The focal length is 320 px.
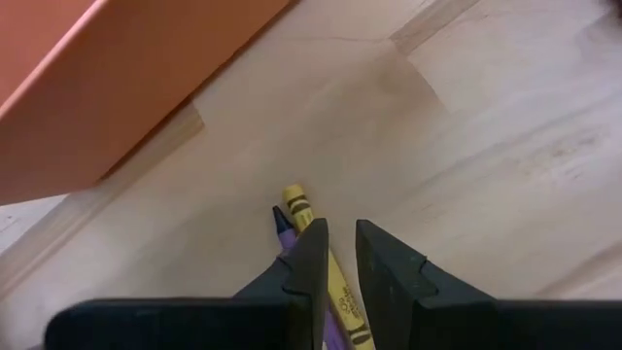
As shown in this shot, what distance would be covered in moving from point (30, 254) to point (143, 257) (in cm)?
8.7

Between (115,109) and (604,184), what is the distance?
0.19 meters

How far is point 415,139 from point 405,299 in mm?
84

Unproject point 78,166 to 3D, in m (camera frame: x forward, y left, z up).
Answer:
(0.145, 0.110, 0.005)

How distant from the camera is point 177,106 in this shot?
0.17 meters

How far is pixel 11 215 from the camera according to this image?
19.9 centimetres

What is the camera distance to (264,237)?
0.15 meters

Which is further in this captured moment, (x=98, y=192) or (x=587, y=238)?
(x=98, y=192)

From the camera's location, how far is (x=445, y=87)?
129mm

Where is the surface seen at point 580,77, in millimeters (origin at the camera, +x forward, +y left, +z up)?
(117, -100, 38)

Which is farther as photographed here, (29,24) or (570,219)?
(29,24)

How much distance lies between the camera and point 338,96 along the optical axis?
0.464ft

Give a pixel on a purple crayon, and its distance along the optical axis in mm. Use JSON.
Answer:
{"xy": [284, 226], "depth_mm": 141}

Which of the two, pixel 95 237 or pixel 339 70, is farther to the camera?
pixel 95 237

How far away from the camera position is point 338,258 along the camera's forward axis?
14.1 centimetres

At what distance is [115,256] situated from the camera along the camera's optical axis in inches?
6.94

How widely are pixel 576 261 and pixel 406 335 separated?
95mm

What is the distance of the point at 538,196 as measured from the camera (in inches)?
4.72

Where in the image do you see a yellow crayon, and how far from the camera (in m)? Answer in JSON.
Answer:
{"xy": [342, 295], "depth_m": 0.136}
